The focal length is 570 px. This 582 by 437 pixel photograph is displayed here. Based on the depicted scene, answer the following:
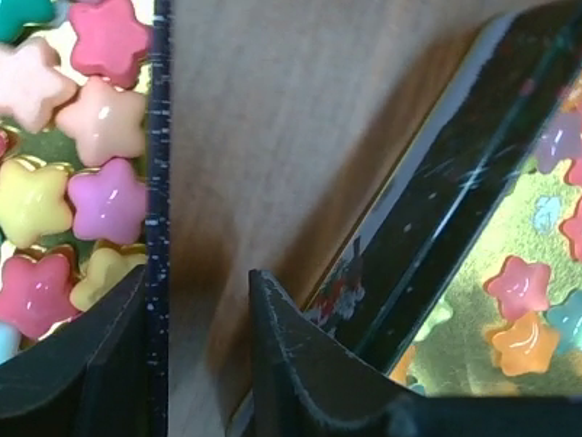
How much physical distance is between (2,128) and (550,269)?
0.170m

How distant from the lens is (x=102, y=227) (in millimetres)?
143

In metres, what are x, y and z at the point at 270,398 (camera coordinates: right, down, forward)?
(-0.003, 0.026, 0.084)

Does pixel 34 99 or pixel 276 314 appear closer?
pixel 276 314

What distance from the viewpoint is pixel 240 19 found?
0.160m

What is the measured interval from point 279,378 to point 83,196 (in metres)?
0.083

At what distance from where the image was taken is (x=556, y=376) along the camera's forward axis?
0.196 meters

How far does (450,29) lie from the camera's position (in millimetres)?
176

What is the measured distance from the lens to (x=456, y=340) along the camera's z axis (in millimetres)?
185

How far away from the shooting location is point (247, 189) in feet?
0.557

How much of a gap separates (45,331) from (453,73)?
14.1 centimetres

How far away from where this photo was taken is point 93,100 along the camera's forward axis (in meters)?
0.139

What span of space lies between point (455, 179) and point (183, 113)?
7.7 centimetres

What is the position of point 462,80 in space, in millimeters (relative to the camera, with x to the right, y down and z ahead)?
(51, -42, 174)

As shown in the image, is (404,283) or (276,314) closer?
(276,314)

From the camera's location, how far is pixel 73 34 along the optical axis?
13.8 cm

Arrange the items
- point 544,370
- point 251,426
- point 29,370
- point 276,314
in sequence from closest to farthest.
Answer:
point 29,370 → point 276,314 → point 251,426 → point 544,370

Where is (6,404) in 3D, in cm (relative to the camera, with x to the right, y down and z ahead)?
(-3.3, 2.2, 6.3)

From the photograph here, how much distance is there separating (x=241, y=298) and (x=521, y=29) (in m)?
0.111

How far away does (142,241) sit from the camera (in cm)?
15.0

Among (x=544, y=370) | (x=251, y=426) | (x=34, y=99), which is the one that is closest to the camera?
(x=34, y=99)

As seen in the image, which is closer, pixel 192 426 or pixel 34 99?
pixel 34 99
